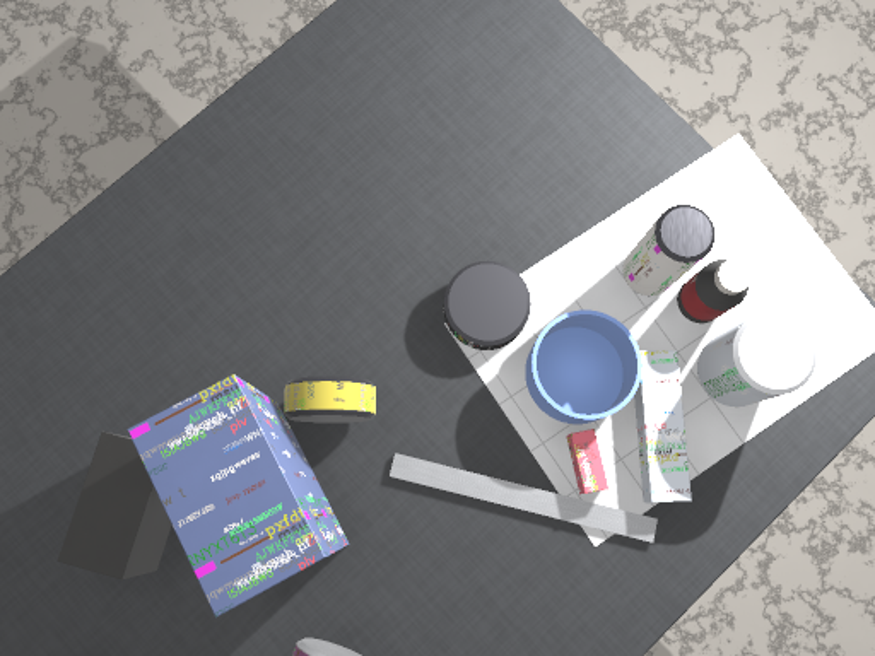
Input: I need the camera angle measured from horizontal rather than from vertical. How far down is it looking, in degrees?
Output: 79
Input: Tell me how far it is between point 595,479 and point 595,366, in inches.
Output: 4.5
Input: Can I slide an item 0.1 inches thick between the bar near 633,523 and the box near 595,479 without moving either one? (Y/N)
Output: Y.
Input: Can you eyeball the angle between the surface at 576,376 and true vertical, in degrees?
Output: 90
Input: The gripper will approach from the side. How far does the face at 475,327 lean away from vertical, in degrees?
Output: 89
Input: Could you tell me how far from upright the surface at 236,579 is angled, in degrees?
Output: 90
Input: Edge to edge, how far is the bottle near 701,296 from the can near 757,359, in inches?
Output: 0.6
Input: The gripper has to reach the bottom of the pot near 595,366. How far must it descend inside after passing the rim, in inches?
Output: 2.3
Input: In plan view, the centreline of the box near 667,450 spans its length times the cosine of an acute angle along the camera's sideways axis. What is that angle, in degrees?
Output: 88
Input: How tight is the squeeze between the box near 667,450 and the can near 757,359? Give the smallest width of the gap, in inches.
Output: 1.0
